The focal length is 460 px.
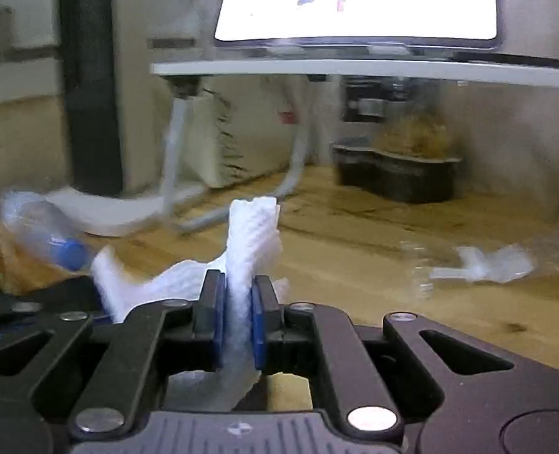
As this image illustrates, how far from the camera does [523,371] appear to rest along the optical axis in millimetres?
68

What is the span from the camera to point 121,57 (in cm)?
54.6

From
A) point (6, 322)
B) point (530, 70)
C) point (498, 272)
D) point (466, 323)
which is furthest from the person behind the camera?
point (498, 272)

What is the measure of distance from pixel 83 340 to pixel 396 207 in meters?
0.598

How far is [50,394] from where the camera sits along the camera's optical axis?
6.4 cm

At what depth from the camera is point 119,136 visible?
1.893ft

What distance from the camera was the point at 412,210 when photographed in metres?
0.632

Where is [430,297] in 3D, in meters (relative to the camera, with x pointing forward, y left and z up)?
(0.407, -0.139, -0.067)

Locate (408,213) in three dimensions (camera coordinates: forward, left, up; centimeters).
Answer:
(61.8, -17.7, 1.6)

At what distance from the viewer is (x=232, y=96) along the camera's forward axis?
2.383 ft

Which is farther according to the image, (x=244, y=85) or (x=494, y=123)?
(x=244, y=85)

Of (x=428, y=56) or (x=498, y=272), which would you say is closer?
(x=428, y=56)

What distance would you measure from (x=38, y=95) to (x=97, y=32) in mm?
205

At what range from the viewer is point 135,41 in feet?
1.845

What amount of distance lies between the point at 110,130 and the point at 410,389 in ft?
1.907

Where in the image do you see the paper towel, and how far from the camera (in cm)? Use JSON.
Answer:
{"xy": [252, 234], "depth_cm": 14.3}

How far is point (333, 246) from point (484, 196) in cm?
29.9

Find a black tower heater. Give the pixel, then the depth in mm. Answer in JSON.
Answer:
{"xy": [96, 35], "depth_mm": 538}

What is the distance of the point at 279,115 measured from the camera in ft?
2.739
